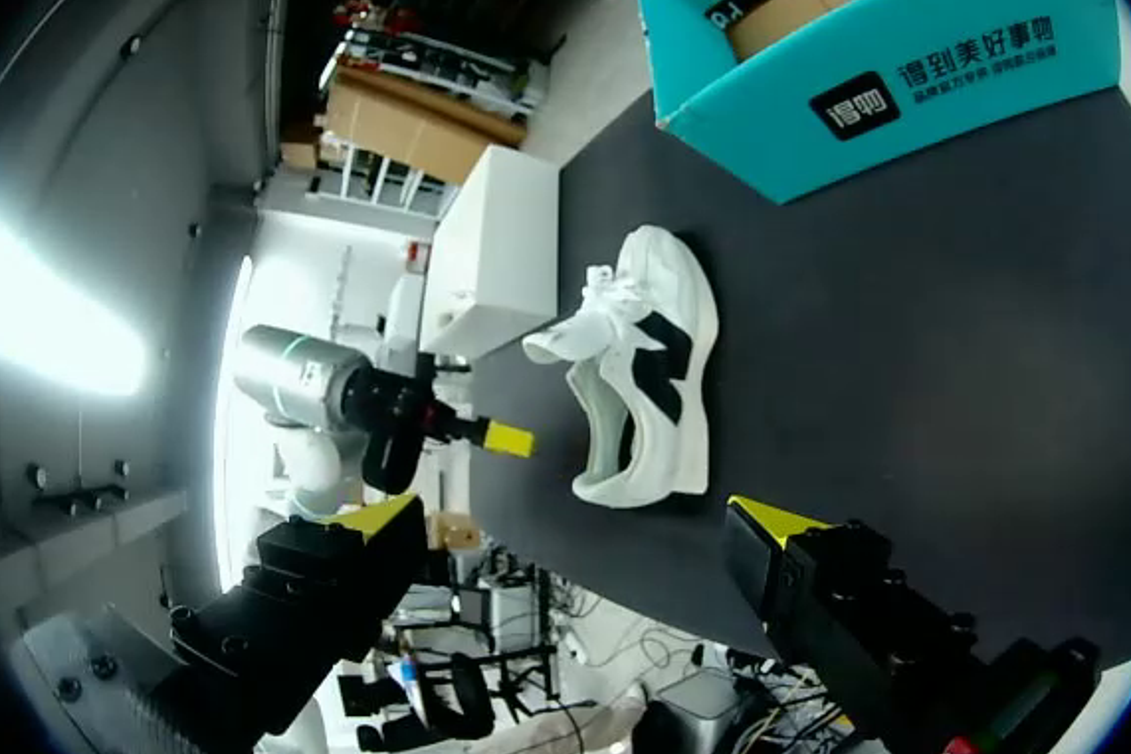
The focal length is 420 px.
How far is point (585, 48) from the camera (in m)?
2.514
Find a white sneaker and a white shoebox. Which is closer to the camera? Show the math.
White sneaker: pixel (638, 343), depth ~ 37.9 cm
White shoebox: pixel (492, 256), depth ~ 62.3 cm
Comparison: 37.9 < 62.3
Closer: white sneaker
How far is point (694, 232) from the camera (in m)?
0.437
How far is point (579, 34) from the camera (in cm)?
266.4
